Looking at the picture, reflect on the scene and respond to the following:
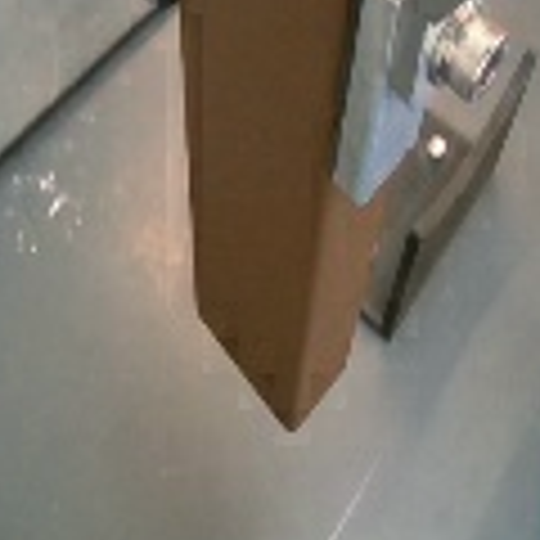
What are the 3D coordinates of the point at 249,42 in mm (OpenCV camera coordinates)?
(-4, -37, 150)

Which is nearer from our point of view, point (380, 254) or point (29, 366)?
point (29, 366)

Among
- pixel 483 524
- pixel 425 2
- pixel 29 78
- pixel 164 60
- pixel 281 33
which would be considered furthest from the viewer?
pixel 164 60

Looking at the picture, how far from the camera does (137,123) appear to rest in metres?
0.436

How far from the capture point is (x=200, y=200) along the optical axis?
20.2cm

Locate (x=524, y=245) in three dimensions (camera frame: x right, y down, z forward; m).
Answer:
(0.147, -0.011, 0.420)

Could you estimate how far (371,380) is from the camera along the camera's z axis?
1.235 feet

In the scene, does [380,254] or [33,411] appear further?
[380,254]

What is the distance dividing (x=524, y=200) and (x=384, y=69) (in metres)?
0.342

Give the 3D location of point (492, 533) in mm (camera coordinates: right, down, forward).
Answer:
(105, 93, 349)

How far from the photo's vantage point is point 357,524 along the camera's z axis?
0.345 metres

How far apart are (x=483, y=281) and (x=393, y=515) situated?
0.119 m

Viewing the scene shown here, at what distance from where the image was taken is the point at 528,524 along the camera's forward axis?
35.2cm

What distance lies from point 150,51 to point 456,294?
0.227 m

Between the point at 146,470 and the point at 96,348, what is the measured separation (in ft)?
0.188

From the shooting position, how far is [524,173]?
441 mm

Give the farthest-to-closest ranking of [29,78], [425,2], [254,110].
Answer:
1. [29,78]
2. [254,110]
3. [425,2]

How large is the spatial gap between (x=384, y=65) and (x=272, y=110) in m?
0.044

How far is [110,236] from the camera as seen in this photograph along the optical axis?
0.400m

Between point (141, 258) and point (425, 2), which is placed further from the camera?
point (141, 258)

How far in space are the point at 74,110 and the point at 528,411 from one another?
0.967 feet

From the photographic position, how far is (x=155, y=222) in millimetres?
407

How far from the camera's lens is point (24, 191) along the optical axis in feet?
1.340
